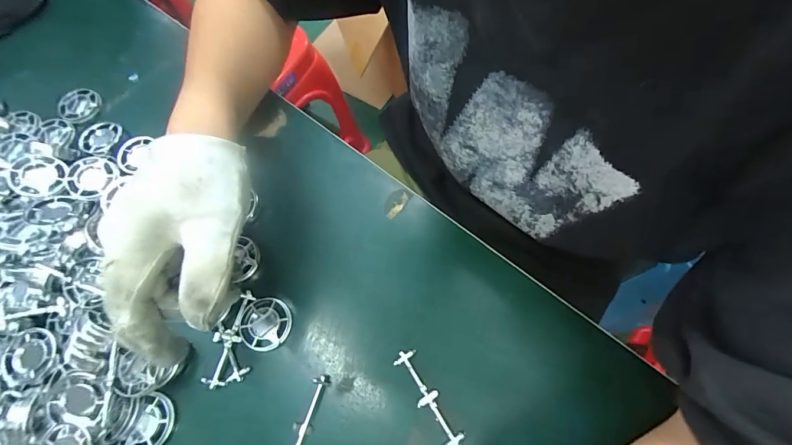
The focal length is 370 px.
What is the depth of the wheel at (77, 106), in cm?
36.8
